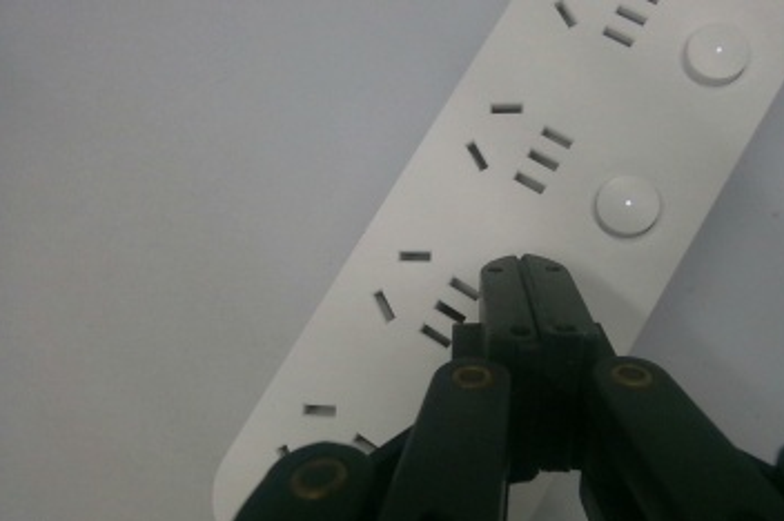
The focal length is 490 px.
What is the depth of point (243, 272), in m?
0.152
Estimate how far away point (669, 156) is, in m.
0.111
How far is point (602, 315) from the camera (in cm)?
10.8
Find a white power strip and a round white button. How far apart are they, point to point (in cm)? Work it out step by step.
White power strip: at (573, 161), depth: about 11.3 cm
Round white button: at (626, 197), depth: about 11.0 cm
Gap across the image: about 1.4 cm
Depth gap = 11.3 - 11.0 = 0.3 cm
Straight-line distance = sqrt(gap across the image^2 + depth gap^2) = sqrt(1.4^2 + 0.3^2) = 1.4 cm
